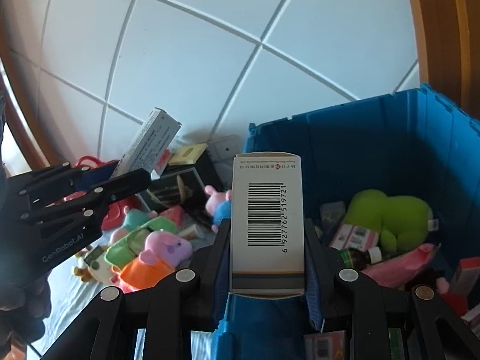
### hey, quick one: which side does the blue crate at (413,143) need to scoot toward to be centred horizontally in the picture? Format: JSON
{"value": "left"}

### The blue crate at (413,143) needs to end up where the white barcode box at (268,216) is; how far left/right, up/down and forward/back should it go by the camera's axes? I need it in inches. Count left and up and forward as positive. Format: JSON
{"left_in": 12.3, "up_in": -2.2, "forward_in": -15.5}

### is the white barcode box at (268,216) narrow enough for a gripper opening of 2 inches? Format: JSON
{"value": true}

